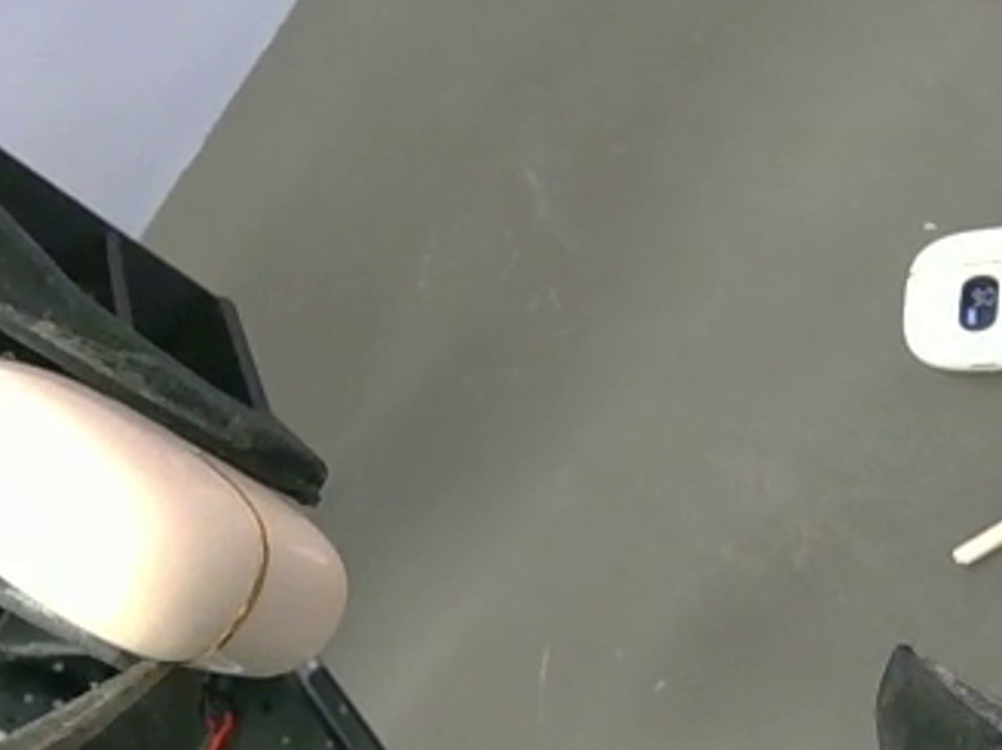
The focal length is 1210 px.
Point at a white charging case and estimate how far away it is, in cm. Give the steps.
Position in the image: (988, 292)
Edges: (992, 231), (992, 368)
Size in pixels = 368 - 231 = 137 px
True size ≈ 4.4 cm
Distance from the camera = focal length · true size / size in pixels = 1210 · 4.4 / 137 = 38.9 cm
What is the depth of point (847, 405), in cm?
41.4
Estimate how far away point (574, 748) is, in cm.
44.0
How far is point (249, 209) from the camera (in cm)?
63.1
